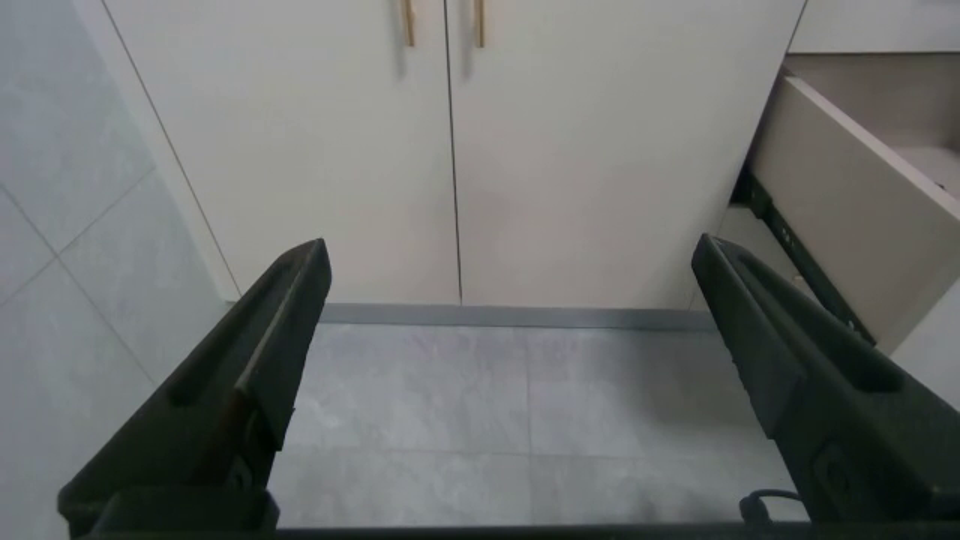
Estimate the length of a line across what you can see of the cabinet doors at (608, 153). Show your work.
Actual span ≈ 36.8 cm
Opposite edges: (455, 153), (744, 153)
Span in pixels = 744 - 455 = 289 px
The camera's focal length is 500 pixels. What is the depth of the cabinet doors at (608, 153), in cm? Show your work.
Depth = focal length × actual span / span in pixels = 500 × 36.8 / 289 = 63.7 cm
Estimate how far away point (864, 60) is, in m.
0.592
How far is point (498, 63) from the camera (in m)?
0.559
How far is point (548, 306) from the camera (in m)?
0.828
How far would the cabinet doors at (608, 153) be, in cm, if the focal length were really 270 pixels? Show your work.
Depth = focal length × actual span / span in pixels = 270 × 36.8 / 289 = 34.4 cm
